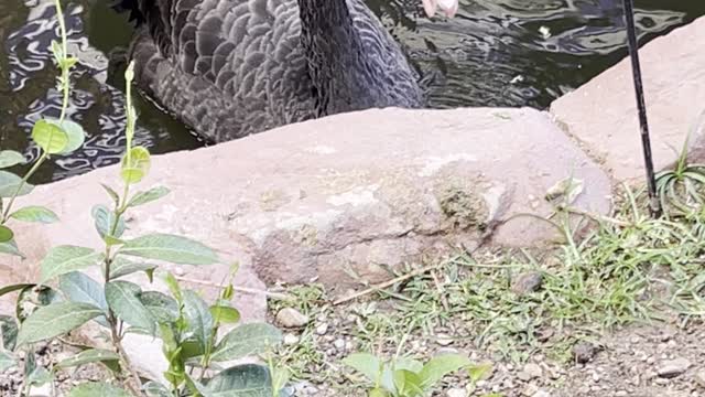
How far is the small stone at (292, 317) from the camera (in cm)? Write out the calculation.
Endpoints: (276, 313), (307, 323)
Physical size ≈ 4.5 cm
Apparent size = √((307 - 276)² + (323 - 313)²) = 33 px
Focal length ≈ 1350 px
Distance from the camera = focal length × physical size / apparent size = 1350 × 4.5 / 33 = 184.1 cm
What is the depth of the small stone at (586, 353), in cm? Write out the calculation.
Endpoints: (571, 351), (598, 351)
Physical size ≈ 3.6 cm
Apparent size = 598 - 571 = 27 px
Distance from the camera = focal length × physical size / apparent size = 1350 × 3.6 / 27 = 180.0 cm
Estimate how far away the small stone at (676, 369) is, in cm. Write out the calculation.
Endpoints: (656, 371), (691, 364)
Physical size ≈ 4.8 cm
Apparent size = √((691 - 656)² + (371 - 364)²) = 36 px
Distance from the camera = focal length × physical size / apparent size = 1350 × 4.8 / 36 = 180.0 cm
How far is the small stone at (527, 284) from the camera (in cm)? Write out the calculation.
Endpoints: (511, 289), (543, 276)
Physical size ≈ 4.9 cm
Apparent size = √((543 - 511)² + (289 - 276)²) = 35 px
Distance from the camera = focal length × physical size / apparent size = 1350 × 4.9 / 35 = 189.0 cm
